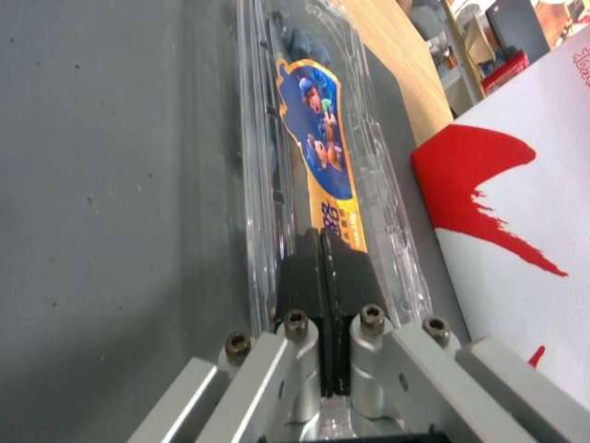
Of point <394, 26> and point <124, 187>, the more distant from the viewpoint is point <394, 26>.
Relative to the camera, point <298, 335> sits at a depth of 0.096 metres.
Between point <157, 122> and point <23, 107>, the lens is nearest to point <23, 107>.
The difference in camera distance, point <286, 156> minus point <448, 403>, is 0.105 metres.
